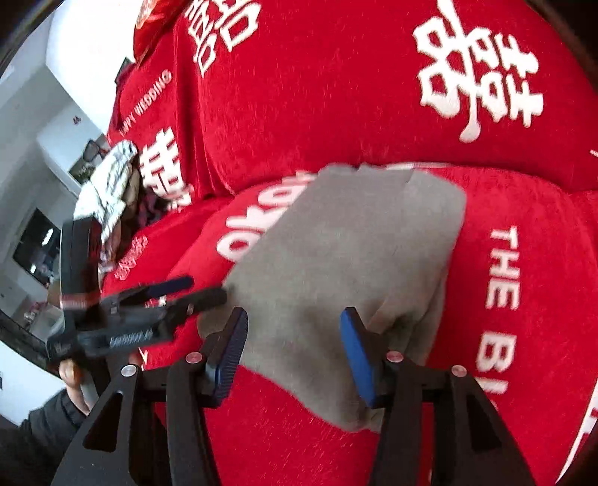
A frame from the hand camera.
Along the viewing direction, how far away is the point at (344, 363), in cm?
Roughly 13.9cm.

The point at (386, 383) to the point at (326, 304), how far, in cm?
About 10.3cm, straight-line.

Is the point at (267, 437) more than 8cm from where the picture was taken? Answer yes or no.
Yes

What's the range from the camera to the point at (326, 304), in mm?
It's about 168mm away.

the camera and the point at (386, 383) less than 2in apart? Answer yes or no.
No

